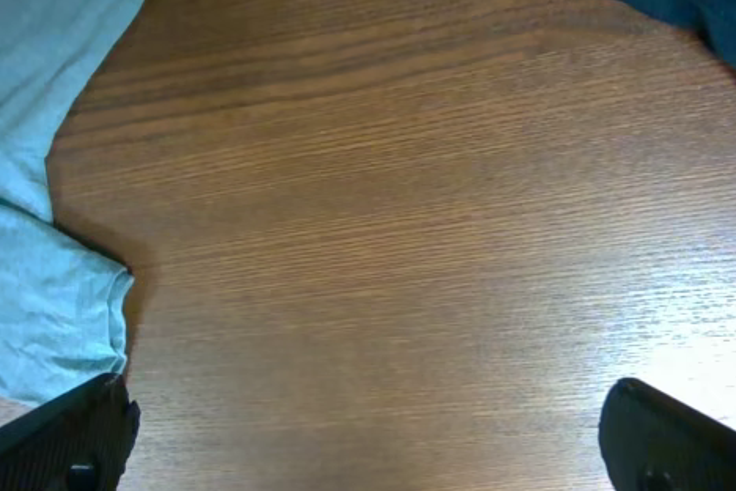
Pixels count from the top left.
From the viewpoint of this photo, the fabric at pixel (2, 11) is 266 millimeters away.
Before approaching the fabric at pixel (2, 11), the arm must first move 193 millimeters left and 58 millimeters up.
